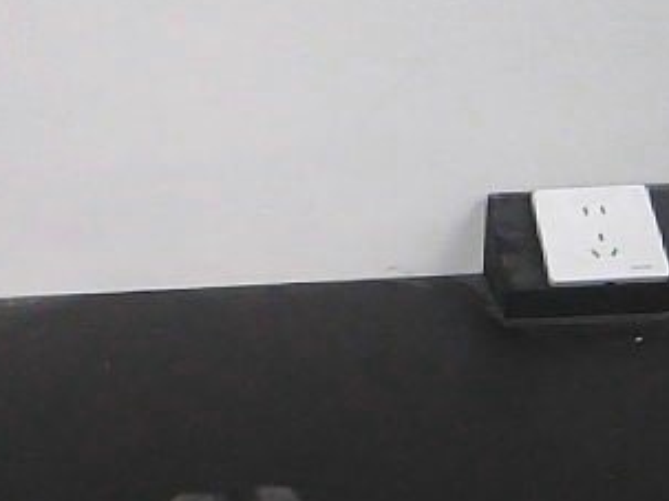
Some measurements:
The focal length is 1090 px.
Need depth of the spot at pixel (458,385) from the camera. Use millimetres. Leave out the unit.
722

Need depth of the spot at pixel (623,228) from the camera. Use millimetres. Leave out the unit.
831

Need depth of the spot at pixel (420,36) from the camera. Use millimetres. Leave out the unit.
820

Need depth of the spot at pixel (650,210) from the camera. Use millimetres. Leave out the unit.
843

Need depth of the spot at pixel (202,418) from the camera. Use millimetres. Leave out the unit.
688

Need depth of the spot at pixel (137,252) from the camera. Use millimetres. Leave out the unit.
869

